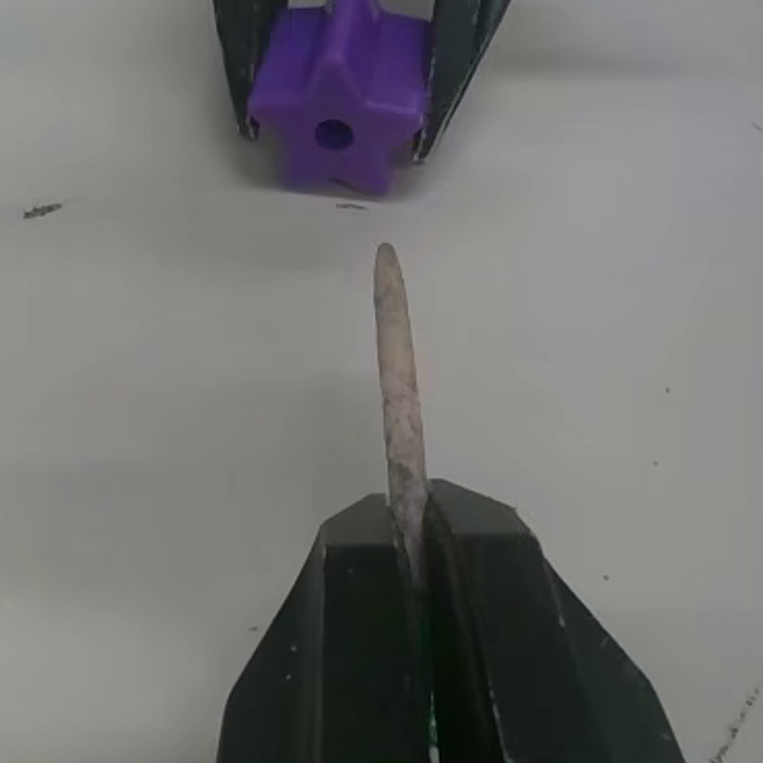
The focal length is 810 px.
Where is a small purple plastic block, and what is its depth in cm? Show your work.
Location: (339, 93)
Opposite edges: (266, 55), (426, 110)
Size in pixels = √((426 - 266)² + (110 - 55)²) = 169 px
Real size ≈ 3.2 cm
Depth = focal length · real size / size in pixels = 810 · 3.2 / 169 = 15.3 cm
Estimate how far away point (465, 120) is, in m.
0.177
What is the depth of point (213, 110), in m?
0.177
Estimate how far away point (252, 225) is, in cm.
16.1
